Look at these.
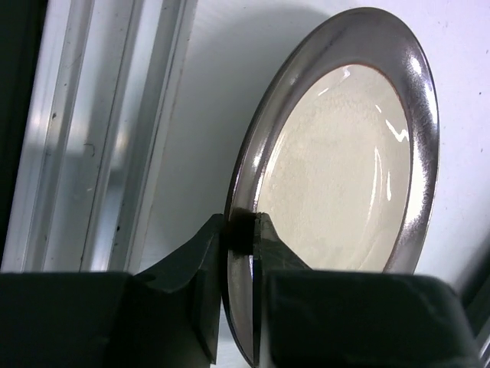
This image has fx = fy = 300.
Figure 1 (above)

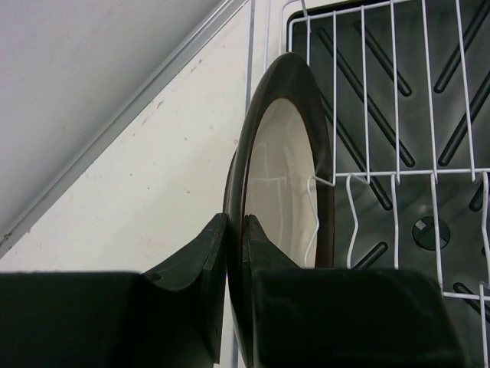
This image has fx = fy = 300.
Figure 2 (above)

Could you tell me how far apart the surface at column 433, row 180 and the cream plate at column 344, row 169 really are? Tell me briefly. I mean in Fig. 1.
approx 10.0 centimetres
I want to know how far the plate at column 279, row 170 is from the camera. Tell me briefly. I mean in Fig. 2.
About 21.1 centimetres from the camera.
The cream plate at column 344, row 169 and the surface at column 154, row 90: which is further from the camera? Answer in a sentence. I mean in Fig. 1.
That's the cream plate at column 344, row 169.
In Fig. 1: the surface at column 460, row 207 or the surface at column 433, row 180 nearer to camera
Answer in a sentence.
The closer one is the surface at column 433, row 180.
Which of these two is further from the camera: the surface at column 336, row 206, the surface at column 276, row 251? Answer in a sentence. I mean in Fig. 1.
The surface at column 336, row 206 is further away.
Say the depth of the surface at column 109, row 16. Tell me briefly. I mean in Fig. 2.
Approximately 41.8 centimetres.
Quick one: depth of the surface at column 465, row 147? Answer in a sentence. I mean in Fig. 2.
The depth is 29.7 centimetres.
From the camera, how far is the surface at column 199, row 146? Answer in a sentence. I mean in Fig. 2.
I'd say 42.8 centimetres.
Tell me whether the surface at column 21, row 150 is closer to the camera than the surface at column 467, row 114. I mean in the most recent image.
no
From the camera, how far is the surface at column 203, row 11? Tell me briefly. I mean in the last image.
Depth: 48.8 centimetres.
